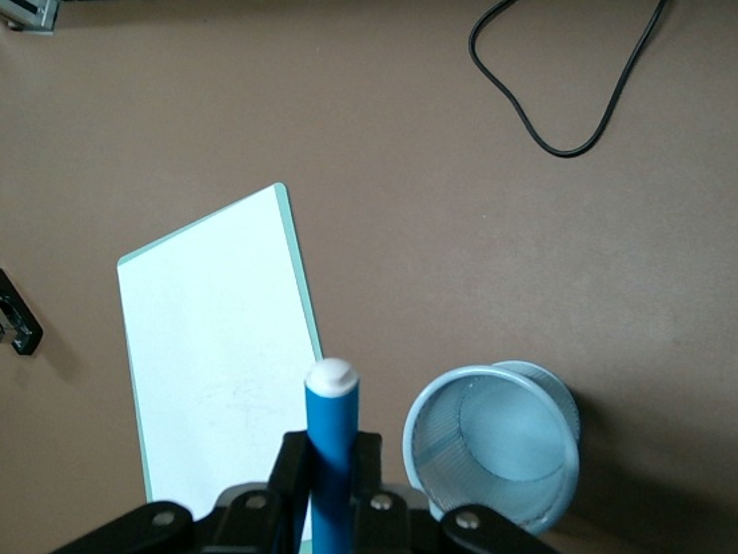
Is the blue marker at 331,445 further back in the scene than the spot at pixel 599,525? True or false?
False.
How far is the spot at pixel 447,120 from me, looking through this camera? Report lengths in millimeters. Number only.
400
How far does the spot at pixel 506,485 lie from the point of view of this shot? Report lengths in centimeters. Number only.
33.3
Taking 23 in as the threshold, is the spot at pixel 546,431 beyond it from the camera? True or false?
False.
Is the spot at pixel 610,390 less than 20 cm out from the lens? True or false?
False.
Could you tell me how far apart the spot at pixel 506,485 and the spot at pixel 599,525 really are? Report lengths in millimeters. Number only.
61
